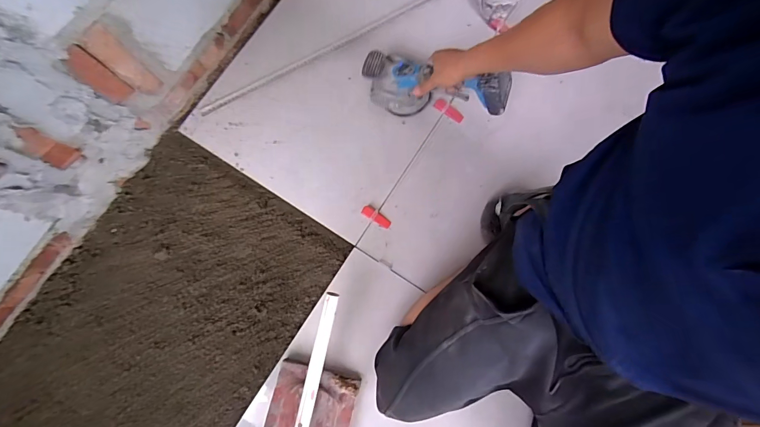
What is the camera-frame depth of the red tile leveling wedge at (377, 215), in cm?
79.3
